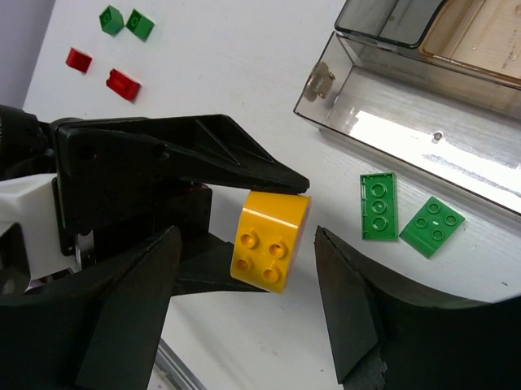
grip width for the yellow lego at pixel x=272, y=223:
3.3 centimeters
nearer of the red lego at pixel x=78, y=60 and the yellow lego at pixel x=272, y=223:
the yellow lego
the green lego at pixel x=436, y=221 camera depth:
27.0 centimeters
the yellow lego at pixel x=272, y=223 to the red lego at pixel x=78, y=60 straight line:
59.6 centimeters
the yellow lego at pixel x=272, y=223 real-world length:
5.4 centimeters
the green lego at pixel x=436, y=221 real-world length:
4.6 centimeters
